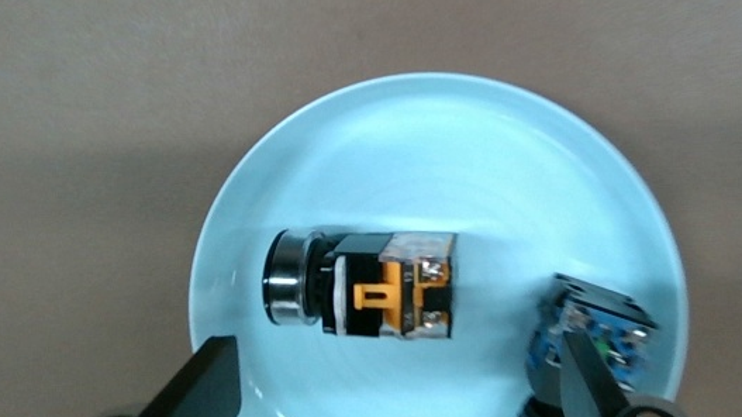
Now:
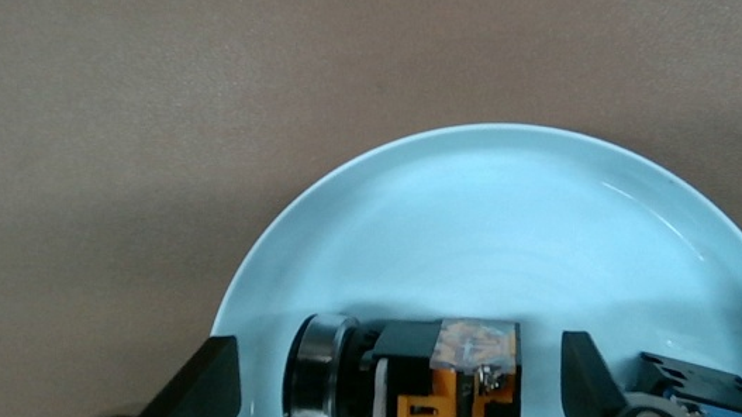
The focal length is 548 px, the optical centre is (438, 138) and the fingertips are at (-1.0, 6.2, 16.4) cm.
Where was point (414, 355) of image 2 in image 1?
[366, 252]
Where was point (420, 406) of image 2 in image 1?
[372, 292]
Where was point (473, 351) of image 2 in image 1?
[417, 251]
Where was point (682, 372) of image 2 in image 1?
[583, 288]
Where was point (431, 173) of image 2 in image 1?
[394, 112]
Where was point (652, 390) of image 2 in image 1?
[557, 301]
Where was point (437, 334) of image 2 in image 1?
[388, 241]
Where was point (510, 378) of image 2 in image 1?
[444, 268]
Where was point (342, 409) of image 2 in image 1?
[311, 299]
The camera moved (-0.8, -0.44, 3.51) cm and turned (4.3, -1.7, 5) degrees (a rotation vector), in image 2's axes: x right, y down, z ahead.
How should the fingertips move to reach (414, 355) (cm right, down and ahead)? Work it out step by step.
In image 1: (366, 252)
Lens distortion: small
With the camera's turn undone = (366, 252) rotated by (-4.3, 1.7, -5) degrees = (393, 300)
Shift in y = 300 - 355 = -55 px
Pixels from centre = 300 - 138 = 162 px
Depth = (focal length · move down - pixels from centre · move ahead) / shift = (548 · (-0.44) - 162 · 3.51) / (-55) = (-241.12 - 568.62) / (-55) = -809.74 / (-55) = 14.7 cm
Right of the camera = (x - centre x) · depth / focal length = (414 - 438) · 14.7 / 548 = -0.6 cm
Down from the camera = (y - centre y) · depth / focal length = (355 - 138) · 14.7 / 548 = 5.8 cm
From the fingertips = (right, down, depth) - fingertips = (-0.6, 5.8, 14.7) - (-1.0, 6.2, 16.4) = (0.4, -0.4, -1.7) cm
Between the fingers? yes
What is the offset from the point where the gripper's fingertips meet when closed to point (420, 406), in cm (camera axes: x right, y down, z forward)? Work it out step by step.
In image 1: (372, 292)
Lens distortion: small
With the camera's turn undone = (372, 292) rotated by (-4.3, 1.7, -5) degrees = (403, 341)
Shift in y = 341 - 406 = -65 px
Pixels from centre = 341 - 138 = 203 px
Depth = (focal length · move down - pixels from centre · move ahead) / shift = (548 · (-0.44) - 203 · 3.51) / (-65) = (-241.12 - 712.53) / (-65) = -953.65 / (-65) = 14.7 cm
Right of the camera = (x - centre x) · depth / focal length = (420 - 438) · 14.7 / 548 = -0.5 cm
Down from the camera = (y - centre y) · depth / focal length = (406 - 138) · 14.7 / 548 = 7.2 cm
From the fingertips = (right, down, depth) - fingertips = (-0.5, 7.2, 14.7) - (-1.0, 6.2, 16.4) = (0.5, 1.0, -1.7) cm
Between the fingers? yes
